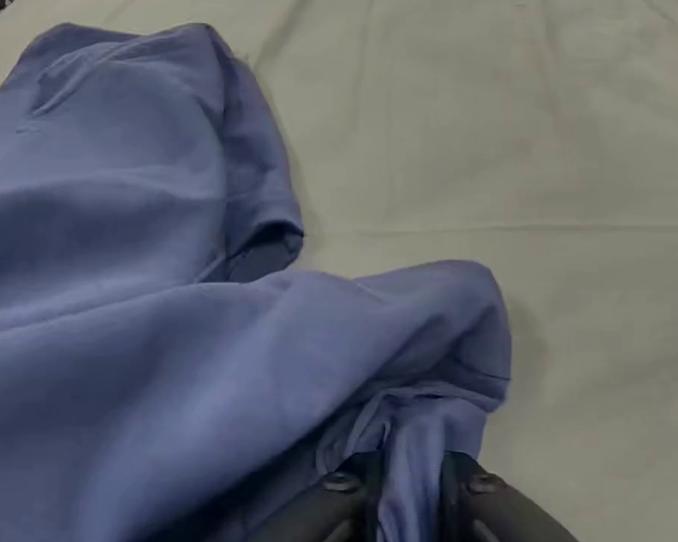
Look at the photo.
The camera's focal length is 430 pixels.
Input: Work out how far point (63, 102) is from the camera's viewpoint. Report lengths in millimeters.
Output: 225 millimeters
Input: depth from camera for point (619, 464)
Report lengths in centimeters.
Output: 9.5 centimeters
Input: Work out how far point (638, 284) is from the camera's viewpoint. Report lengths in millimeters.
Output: 121 millimeters
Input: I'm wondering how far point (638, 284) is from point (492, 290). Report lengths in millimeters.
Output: 58 millimeters
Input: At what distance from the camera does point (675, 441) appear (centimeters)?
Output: 9.3 centimeters
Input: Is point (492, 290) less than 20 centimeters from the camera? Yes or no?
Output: yes
